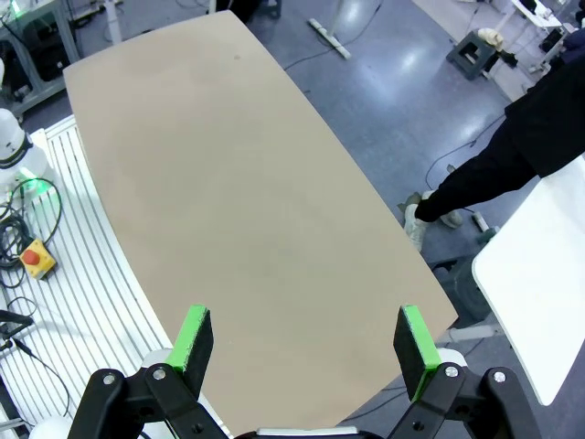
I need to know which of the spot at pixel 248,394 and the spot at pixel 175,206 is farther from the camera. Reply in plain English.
That would be the spot at pixel 175,206.
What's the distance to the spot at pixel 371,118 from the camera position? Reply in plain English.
Around 2.1 meters.
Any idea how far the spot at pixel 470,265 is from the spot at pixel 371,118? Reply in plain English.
1.2 meters
